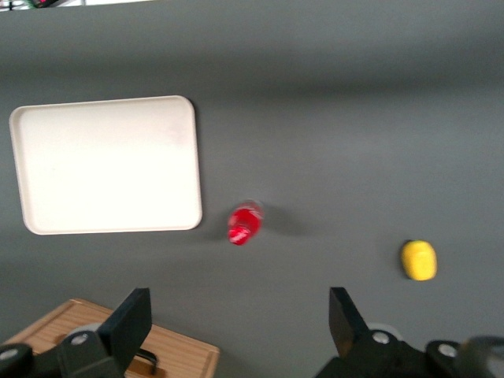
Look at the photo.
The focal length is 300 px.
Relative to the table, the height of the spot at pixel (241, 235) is 0.182m.
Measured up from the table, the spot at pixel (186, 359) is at 0.071m.
